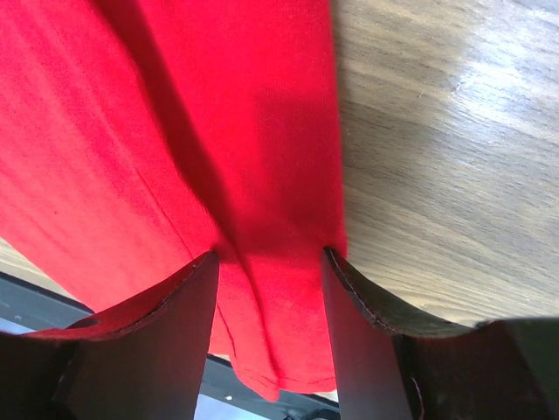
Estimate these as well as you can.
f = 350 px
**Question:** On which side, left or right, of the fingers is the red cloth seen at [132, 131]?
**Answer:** Left

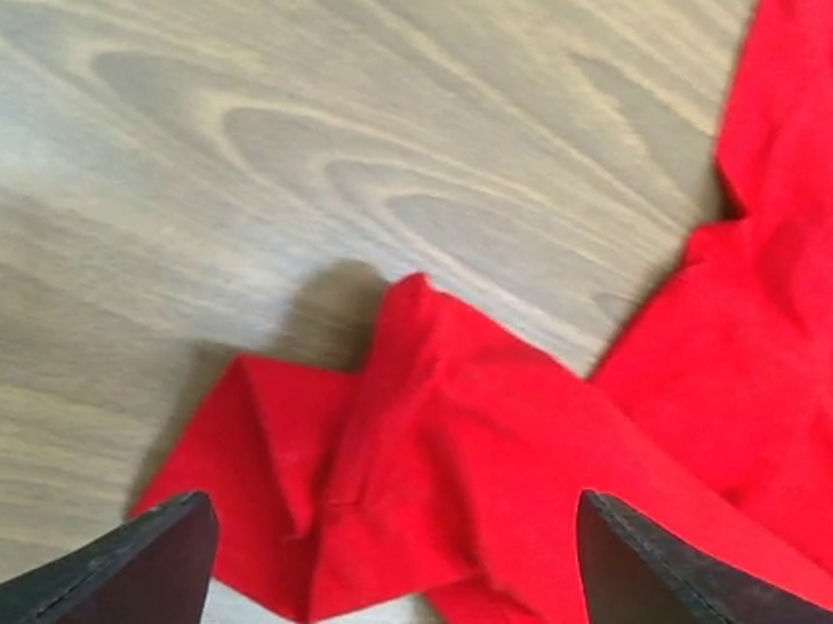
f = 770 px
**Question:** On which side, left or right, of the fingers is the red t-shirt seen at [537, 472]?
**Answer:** Right

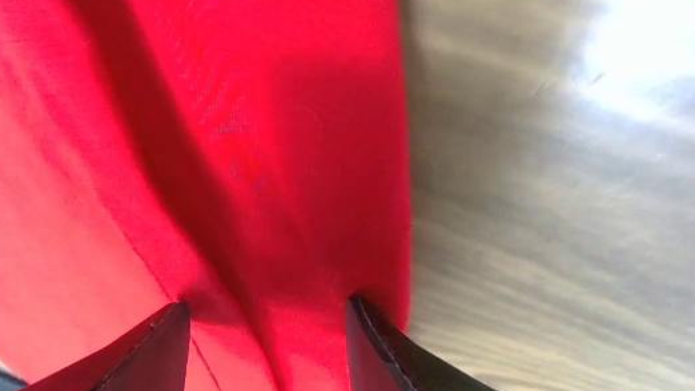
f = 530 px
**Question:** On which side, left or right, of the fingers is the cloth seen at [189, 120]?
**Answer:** Left

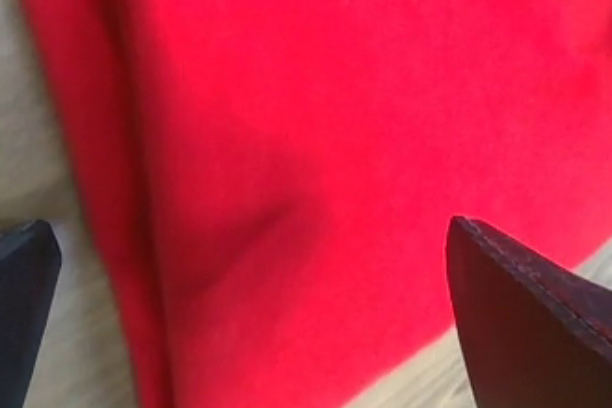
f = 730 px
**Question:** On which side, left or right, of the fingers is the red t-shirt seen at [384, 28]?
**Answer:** Right

